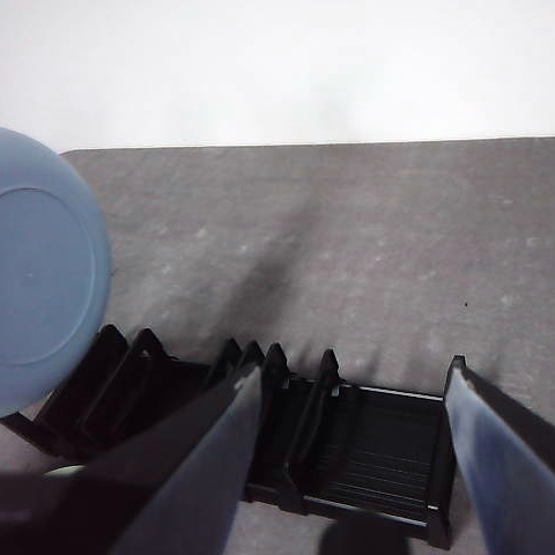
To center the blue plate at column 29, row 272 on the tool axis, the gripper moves 0.218 meters to the left and 0.052 meters down.
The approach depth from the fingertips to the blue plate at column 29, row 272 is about 0.213 meters.
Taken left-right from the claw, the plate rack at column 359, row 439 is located 0.003 meters to the right.
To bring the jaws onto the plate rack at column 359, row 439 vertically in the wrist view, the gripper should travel 0.223 meters down.
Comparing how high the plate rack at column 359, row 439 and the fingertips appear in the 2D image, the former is lower.
